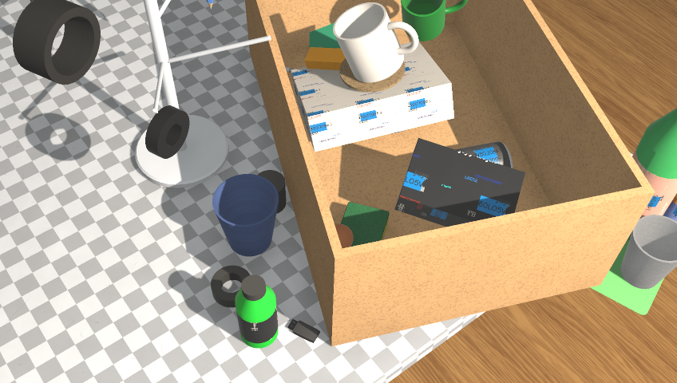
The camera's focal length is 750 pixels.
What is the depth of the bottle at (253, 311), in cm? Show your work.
Real size ≈ 5.0 cm
Edges: (237, 314), (276, 308)
Size in the image = √((276 - 237)² + (314 - 308)²) = 39 px
Distance from the camera = focal length × real size / size in the image = 750 × 5.0 / 39 = 96.2 cm
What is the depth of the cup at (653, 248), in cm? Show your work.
Real size ≈ 10.7 cm
Edges: (641, 288), (664, 216)
Size in the image = √((664 - 641)² + (288 - 216)²) = 76 px
Distance from the camera = focal length × real size / size in the image = 750 × 10.7 / 76 = 105.6 cm
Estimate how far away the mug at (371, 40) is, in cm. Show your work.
Real size ≈ 9.9 cm
Edges: (344, 54), (408, 23)
Size in the image = √((408 - 344)² + (54 - 23)²) = 71 px
Distance from the camera = focal length × real size / size in the image = 750 × 9.9 / 71 = 104.6 cm
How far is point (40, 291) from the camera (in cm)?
105.6
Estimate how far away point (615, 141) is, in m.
0.958
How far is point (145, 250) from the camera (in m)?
1.101
